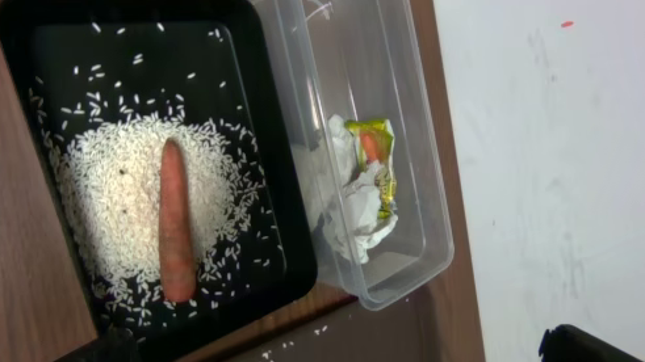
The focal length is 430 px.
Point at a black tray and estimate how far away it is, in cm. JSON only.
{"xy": [50, 37], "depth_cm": 30.2}
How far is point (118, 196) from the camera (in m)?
0.328
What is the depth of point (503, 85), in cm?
52.9
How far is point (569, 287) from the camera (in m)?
0.527
